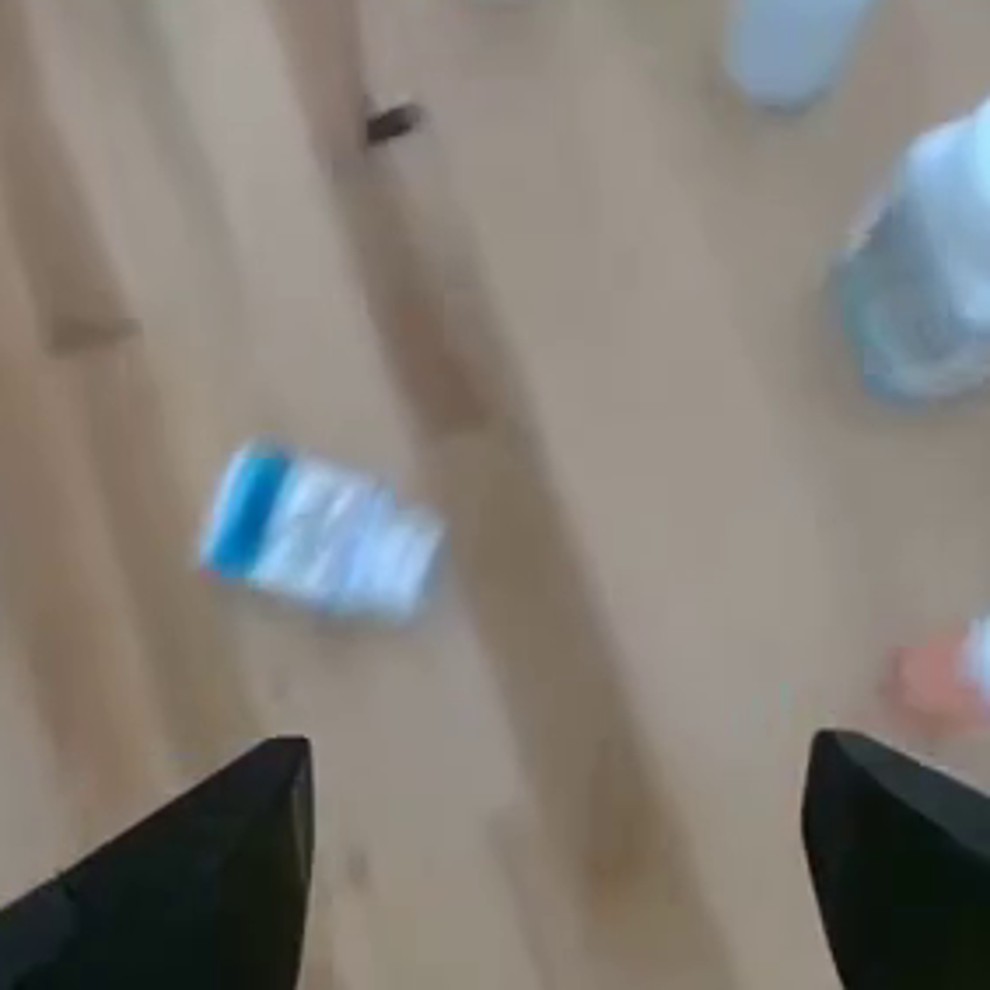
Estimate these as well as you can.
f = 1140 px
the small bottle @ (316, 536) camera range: 41.5cm
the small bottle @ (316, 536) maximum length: 8.5cm
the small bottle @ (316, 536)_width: 5.2cm
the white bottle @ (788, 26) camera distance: 28.0cm
